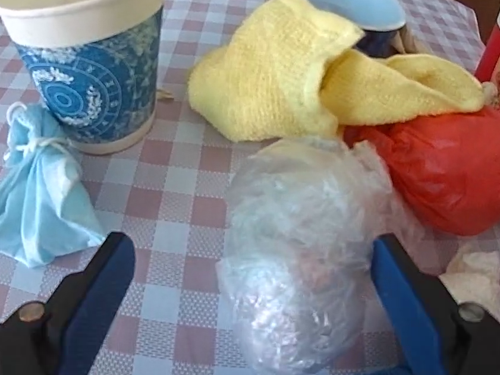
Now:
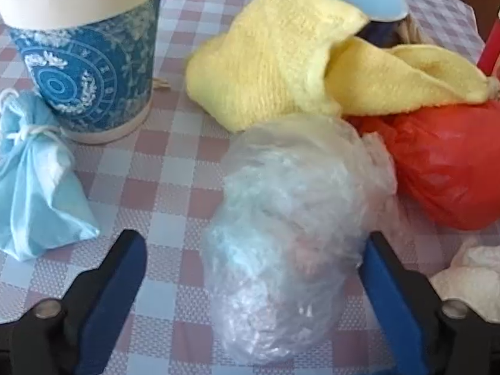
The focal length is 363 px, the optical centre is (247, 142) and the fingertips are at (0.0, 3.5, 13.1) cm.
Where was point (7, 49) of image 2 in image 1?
[14, 60]
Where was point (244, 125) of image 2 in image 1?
[245, 135]
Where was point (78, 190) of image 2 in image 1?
[86, 200]
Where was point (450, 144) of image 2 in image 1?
[444, 153]
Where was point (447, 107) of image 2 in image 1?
[443, 116]
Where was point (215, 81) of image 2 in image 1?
[216, 93]
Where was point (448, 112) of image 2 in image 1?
[443, 120]
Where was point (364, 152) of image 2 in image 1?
[354, 162]
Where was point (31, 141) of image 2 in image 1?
[40, 153]
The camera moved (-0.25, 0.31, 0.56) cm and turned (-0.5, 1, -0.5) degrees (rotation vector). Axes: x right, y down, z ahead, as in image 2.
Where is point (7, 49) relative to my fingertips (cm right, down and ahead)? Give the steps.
Same point in image 1: (14, 60)
Lens distortion: too large to triangulate
Depth by eye ≈ 20.1 cm
Right of the camera ≈ -16.3 cm
Down from the camera ≈ -6.3 cm
From the fingertips = (right, down, depth) − fingertips = (-16.3, -6.3, 20.1) − (0.0, 3.5, 13.1) = (-16.3, -9.8, 7.0) cm
Is that point where the fingertips would close? no
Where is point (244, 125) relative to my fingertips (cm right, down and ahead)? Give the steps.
Same point in image 1: (245, 135)
Lens distortion: small
With the camera's turn undone = (245, 135) rotated by (0.5, -1, 0.5) degrees = (239, 132)
Parallax in y = 132 − 125 = 7 px, too small to triangulate
Depth by eye ≈ 15.5 cm
Right of the camera = (x − centre x) × depth / focal length = (244 − 247) × 15.5 / 363 = -0.1 cm
Down from the camera = (y − centre y) × depth / focal length = (125 − 142) × 15.5 / 363 = -0.7 cm
From the fingertips = (right, down, depth) − fingertips = (-0.1, -0.7, 15.5) − (0.0, 3.5, 13.1) = (-0.1, -4.2, 2.4) cm
Is that point where the fingertips would close? no
